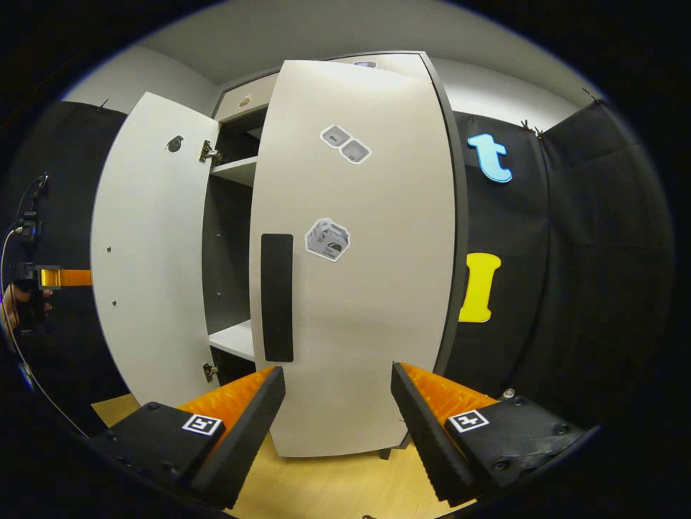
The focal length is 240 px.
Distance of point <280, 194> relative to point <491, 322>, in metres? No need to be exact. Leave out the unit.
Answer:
1.07
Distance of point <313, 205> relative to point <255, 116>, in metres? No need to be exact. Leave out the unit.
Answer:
0.46
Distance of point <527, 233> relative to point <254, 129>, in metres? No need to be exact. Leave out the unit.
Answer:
1.18
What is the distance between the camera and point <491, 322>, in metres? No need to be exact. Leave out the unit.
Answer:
0.88
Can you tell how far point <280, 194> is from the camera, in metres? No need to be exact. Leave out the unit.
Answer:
0.25
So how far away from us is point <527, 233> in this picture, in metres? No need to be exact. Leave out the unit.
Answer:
0.81
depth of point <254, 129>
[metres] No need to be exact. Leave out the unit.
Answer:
0.55
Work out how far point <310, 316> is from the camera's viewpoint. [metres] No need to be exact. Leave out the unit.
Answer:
0.26
